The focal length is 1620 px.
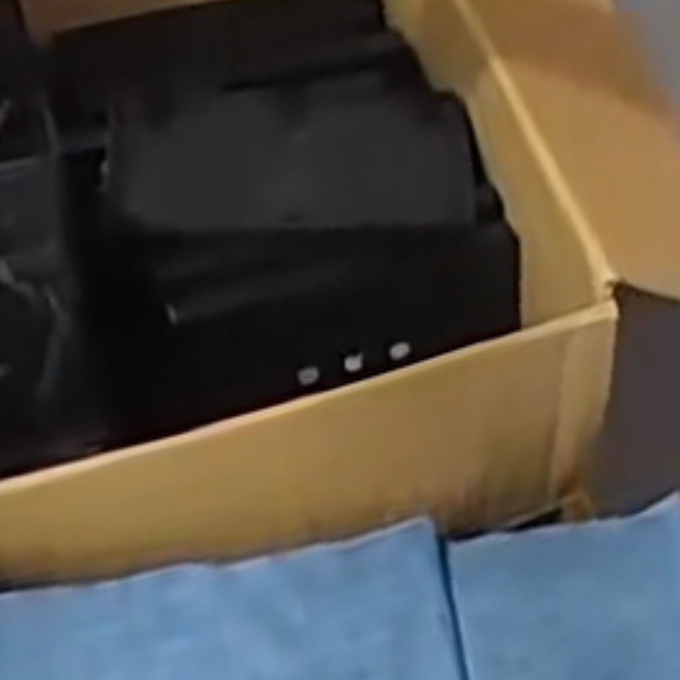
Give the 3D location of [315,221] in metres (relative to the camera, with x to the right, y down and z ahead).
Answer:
(-0.009, -0.044, 0.597)

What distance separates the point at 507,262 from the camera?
0.618 meters

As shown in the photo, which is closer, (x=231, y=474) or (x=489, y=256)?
(x=231, y=474)

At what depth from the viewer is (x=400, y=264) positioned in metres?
0.606

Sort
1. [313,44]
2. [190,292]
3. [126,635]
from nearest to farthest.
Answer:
[126,635] < [190,292] < [313,44]

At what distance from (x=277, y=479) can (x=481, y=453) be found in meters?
0.072

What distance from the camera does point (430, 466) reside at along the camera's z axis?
548mm

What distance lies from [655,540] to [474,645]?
0.285ft

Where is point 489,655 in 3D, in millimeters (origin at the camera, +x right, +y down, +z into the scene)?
(45, 93, 492)

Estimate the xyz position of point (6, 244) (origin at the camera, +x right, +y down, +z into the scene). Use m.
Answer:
(-0.106, -0.031, 0.528)

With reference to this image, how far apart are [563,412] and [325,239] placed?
0.111 meters

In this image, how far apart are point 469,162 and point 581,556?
16.2 centimetres

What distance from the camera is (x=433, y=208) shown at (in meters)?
0.606

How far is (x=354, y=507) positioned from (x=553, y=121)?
16.6 centimetres

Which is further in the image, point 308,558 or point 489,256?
point 489,256

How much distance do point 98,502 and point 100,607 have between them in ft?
0.110

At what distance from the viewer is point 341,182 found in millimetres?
609

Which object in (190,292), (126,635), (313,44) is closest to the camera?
(126,635)

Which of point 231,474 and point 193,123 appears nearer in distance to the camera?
point 231,474

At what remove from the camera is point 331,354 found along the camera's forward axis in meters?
0.618

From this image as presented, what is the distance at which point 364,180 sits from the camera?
0.612 metres

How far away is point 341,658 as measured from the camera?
19.00 inches

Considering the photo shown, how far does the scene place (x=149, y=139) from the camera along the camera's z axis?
2.064ft
